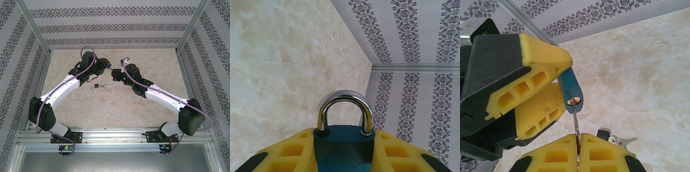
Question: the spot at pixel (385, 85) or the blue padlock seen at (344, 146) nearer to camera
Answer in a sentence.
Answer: Depth-wise, of the spot at pixel (385, 85) and the blue padlock seen at (344, 146), the nearer is the blue padlock seen at (344, 146).

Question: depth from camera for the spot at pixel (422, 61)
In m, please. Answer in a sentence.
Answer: The depth of the spot at pixel (422, 61) is 0.693 m.

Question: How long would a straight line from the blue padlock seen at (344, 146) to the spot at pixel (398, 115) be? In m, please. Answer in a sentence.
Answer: The blue padlock seen at (344, 146) and the spot at pixel (398, 115) sit about 0.691 m from each other.

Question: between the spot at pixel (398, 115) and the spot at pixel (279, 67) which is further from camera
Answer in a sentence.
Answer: Of the spot at pixel (398, 115) and the spot at pixel (279, 67), the one farther from the camera is the spot at pixel (398, 115).

